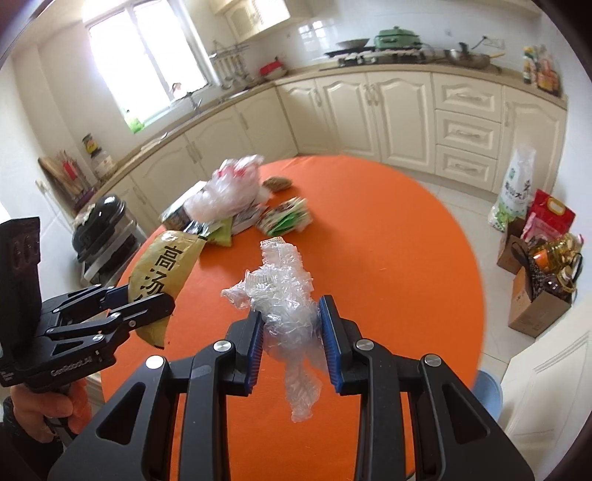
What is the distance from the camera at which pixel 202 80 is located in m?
1.679

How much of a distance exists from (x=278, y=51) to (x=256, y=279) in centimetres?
261.5

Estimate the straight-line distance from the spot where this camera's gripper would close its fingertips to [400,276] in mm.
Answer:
125

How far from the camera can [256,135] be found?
1.605 meters

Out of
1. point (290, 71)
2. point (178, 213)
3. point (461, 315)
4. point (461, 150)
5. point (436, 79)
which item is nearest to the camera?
point (461, 315)

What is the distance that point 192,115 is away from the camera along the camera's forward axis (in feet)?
5.387

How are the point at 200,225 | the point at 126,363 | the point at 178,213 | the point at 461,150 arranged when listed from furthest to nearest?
1. the point at 461,150
2. the point at 178,213
3. the point at 200,225
4. the point at 126,363

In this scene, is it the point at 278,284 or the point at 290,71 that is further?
the point at 290,71

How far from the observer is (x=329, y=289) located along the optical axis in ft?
0.712

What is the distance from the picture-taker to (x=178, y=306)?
263mm

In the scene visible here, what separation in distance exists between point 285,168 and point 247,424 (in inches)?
16.23

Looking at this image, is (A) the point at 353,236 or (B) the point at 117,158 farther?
(B) the point at 117,158

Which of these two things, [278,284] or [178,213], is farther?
[178,213]

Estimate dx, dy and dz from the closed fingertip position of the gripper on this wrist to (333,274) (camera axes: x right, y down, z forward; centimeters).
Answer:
(4.3, -0.5, 9.9)

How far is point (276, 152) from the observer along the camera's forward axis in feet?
5.889

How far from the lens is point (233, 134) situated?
1.472 meters

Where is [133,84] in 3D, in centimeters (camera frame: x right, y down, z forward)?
(-133.4, -134.3, 122.8)

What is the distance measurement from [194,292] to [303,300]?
0.724 feet

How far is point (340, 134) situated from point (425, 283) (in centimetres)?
159.6

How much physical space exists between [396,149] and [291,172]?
4.029 feet

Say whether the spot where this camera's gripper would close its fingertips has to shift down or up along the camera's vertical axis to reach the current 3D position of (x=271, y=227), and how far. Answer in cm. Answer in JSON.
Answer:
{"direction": "up", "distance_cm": 5.5}

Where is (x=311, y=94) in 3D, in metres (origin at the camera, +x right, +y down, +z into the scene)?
(0.151, -1.075, 1.397)

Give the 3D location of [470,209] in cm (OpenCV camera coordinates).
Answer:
(106.2, -19.6, 103.1)

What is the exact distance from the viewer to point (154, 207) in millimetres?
1267

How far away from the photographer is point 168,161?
122.6cm

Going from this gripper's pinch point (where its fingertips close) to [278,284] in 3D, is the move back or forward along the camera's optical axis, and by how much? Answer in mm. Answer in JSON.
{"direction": "back", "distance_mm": 24}

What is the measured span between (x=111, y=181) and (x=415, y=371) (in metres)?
1.500
